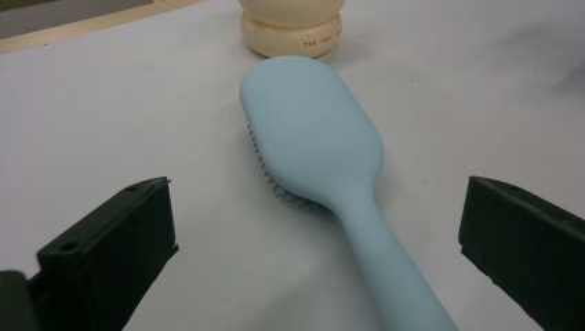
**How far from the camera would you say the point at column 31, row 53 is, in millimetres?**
292 mm

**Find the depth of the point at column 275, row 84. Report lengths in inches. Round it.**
8 in

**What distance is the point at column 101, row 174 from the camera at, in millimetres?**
190 mm

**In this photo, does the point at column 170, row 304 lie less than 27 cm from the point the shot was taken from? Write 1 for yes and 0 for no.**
1

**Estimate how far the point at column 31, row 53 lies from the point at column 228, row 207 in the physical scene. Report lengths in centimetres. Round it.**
28 cm

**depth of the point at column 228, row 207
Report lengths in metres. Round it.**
0.18 m

